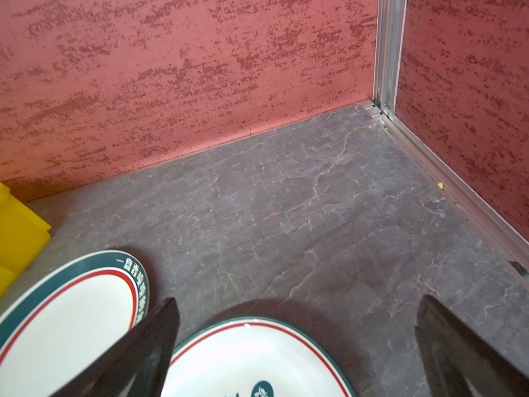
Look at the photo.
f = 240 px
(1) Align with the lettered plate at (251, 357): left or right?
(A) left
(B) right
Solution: A
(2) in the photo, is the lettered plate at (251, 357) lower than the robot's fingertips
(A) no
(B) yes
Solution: B
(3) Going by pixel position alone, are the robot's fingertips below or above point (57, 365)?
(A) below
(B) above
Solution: B
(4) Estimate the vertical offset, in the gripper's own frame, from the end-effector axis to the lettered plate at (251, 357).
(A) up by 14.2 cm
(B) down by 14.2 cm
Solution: B
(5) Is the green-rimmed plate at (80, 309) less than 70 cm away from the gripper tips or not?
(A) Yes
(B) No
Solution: A
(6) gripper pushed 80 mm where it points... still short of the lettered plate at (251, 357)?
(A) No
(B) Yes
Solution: A
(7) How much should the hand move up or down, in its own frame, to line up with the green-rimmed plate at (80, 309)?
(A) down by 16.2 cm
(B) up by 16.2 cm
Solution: A
